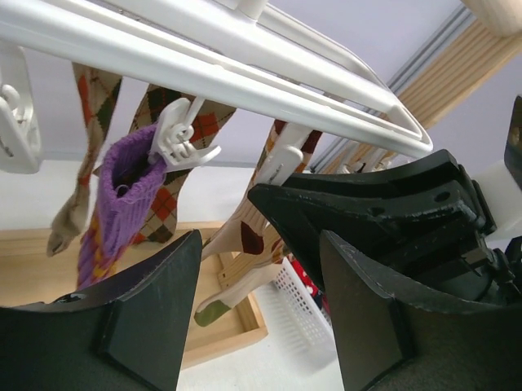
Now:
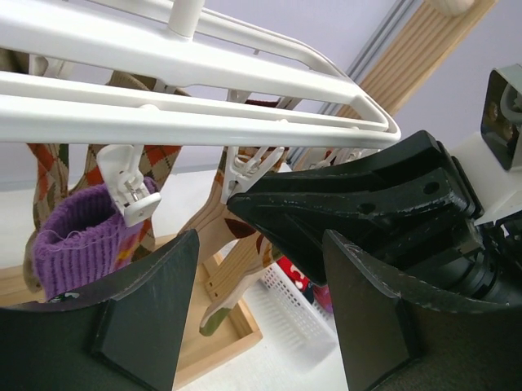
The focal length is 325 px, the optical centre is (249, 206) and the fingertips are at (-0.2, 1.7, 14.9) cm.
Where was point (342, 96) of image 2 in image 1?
[381, 103]
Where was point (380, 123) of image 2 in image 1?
[414, 132]
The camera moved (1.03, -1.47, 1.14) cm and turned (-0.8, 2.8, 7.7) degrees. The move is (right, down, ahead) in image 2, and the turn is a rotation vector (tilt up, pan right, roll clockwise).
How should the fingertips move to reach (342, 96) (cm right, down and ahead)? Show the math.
Match in image 1: (381, 103)
Lens distortion: too large to triangulate
Estimated depth ~ 19.7 cm
Right of the camera ~ 5.8 cm
Down from the camera ~ -6.8 cm
Offset = (right, down, depth) - fingertips = (5.8, -6.8, 19.7) - (-0.2, 1.7, 14.9) = (6.0, -8.5, 4.8) cm
Between the fingers? no
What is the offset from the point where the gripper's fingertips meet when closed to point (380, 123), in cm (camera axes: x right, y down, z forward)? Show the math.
Match in image 1: (414, 132)
Lens distortion: too large to triangulate
Estimated depth ~ 19.5 cm
Right of the camera ~ 8.1 cm
Down from the camera ~ -5.1 cm
Offset = (right, down, depth) - fingertips = (8.1, -5.1, 19.5) - (-0.2, 1.7, 14.9) = (8.3, -6.8, 4.6) cm
Between the fingers? no
